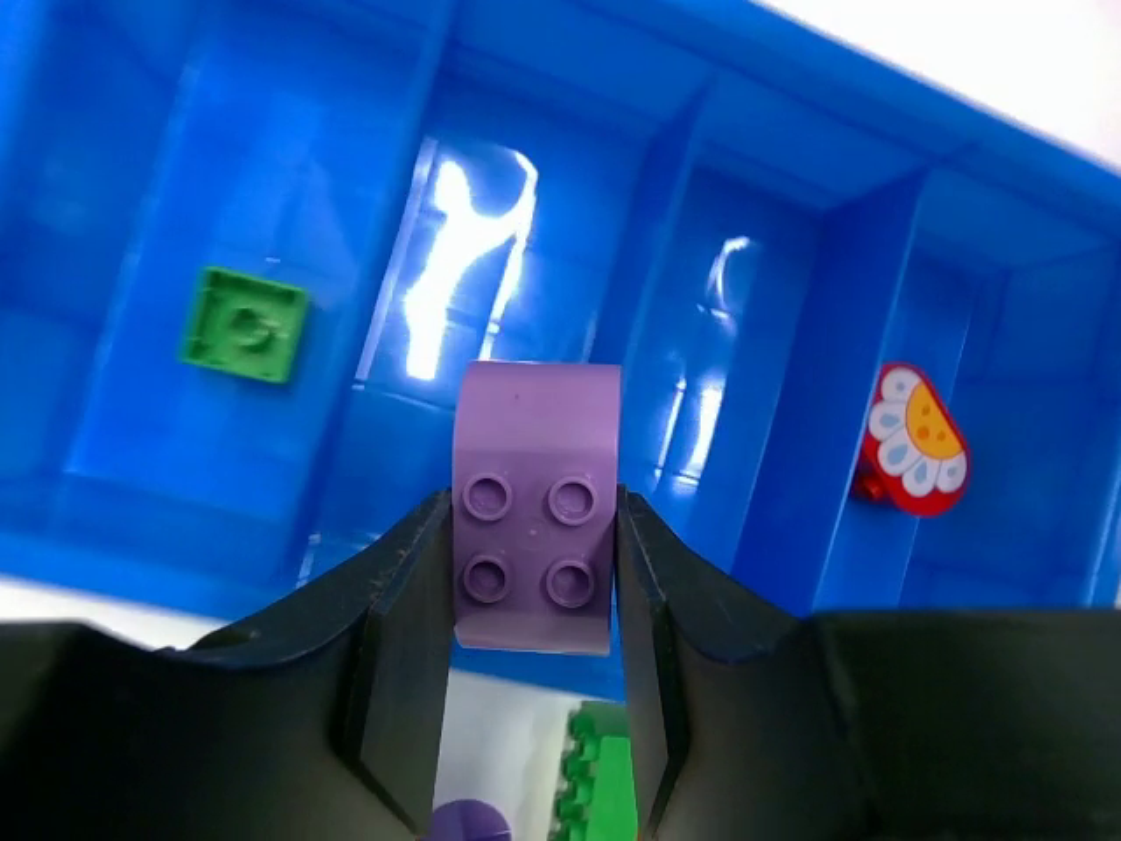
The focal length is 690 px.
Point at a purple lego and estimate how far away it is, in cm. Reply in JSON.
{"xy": [535, 468], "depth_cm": 13.2}
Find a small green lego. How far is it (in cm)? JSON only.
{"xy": [247, 323], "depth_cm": 22.0}
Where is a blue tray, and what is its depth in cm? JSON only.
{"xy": [754, 188], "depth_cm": 27.1}
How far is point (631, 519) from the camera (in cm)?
12.2
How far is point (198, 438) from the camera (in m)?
0.232
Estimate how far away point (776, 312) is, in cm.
27.8
